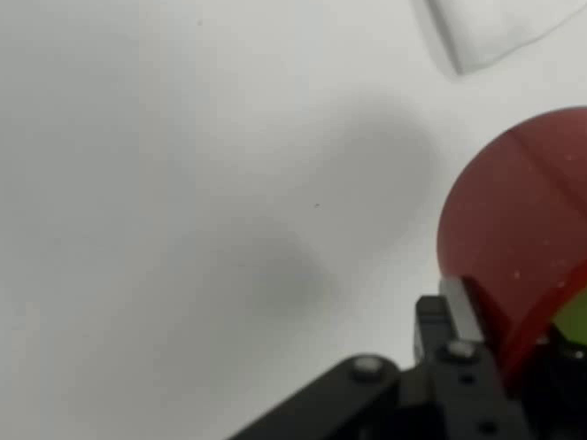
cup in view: yes
